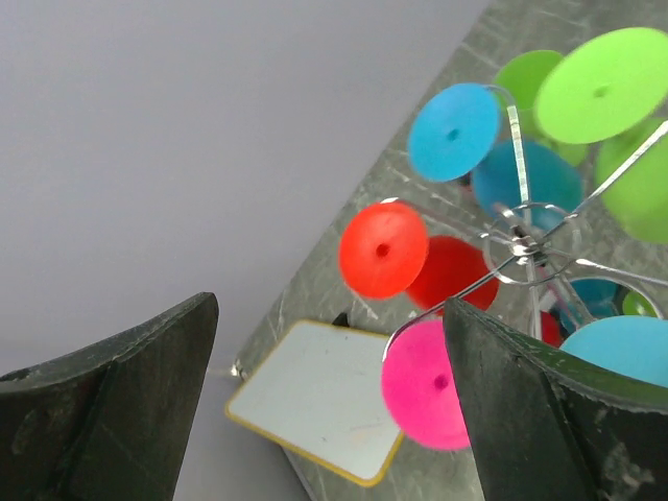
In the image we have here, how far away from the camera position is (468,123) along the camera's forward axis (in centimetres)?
29.3

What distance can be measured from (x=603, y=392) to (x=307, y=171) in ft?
2.276

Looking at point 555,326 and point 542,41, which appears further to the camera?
point 542,41

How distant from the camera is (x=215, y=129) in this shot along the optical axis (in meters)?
0.608

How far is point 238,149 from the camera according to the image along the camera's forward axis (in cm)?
64.4

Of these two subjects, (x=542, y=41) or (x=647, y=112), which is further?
(x=542, y=41)

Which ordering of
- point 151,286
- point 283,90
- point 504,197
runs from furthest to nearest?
point 151,286, point 283,90, point 504,197

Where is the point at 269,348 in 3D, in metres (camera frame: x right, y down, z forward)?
(-0.127, 0.190, 0.819)

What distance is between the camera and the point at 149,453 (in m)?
0.099

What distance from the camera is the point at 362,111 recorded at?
0.735 meters

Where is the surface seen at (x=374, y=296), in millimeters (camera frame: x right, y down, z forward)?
(30, 32, 299)

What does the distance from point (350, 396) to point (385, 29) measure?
58.5 cm

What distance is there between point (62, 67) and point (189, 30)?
0.157 meters

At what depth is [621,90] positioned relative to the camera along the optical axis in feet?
0.775

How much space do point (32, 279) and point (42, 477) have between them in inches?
24.69

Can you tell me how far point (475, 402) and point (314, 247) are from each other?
0.725 metres

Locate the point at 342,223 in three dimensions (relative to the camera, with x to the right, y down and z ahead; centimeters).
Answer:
(1.9, -5.8, 80.8)

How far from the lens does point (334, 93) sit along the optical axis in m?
0.686

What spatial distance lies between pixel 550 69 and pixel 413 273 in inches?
14.60

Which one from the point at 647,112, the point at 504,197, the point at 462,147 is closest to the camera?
the point at 647,112

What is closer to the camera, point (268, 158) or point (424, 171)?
point (424, 171)

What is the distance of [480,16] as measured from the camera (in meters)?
0.767

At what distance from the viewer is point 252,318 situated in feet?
2.777
